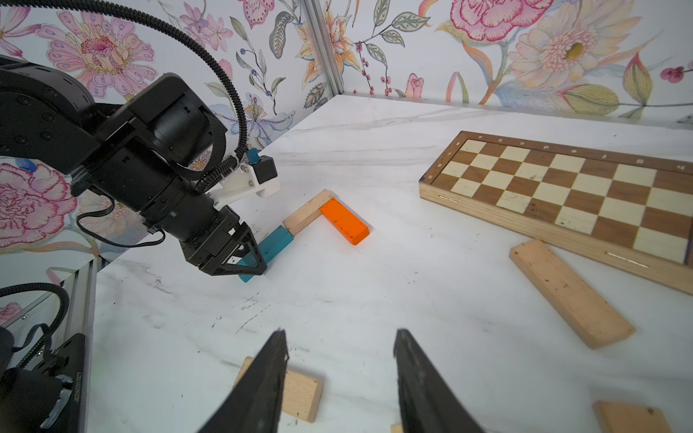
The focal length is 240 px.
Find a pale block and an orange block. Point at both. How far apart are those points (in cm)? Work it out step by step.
Pale block: at (595, 320), depth ≈ 18.9 cm
Orange block: at (350, 226), depth ≈ 34.1 cm
Gap across the image ≈ 19.4 cm
Depth gap = 34.1 - 18.9 = 15.2 cm
Straight-line distance = √(gap across the image² + depth gap²) = √(19.4² + 15.2²) = 24.6 cm
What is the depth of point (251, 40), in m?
0.577
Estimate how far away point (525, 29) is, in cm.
37.9
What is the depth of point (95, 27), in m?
0.436
